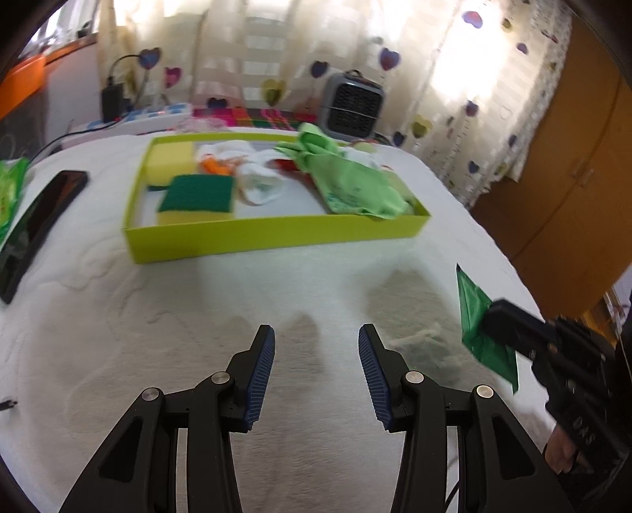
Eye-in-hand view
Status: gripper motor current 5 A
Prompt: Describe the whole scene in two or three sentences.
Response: A table covered with a white cloth holds a shallow lime-green box with sponges and crumpled cloth or plastic items in it. Black gripper jaws reach in from the bottom, and another black device on the right is by a green packet. Behind the table are light curtains with colourful hearts and a brown wooden cupboard.

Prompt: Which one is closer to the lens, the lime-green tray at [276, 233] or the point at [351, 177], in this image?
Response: lime-green tray

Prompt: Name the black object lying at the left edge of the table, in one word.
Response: Phone

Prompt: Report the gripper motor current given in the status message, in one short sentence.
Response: The gripper motor current is 5 A.

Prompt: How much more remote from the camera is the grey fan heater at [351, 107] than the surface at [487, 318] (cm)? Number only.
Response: 25.7

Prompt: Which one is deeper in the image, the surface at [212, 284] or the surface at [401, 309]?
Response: surface at [401, 309]

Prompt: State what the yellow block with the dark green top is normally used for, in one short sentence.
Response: It is normally used for scrubbing and cleaning dishes or surfaces.

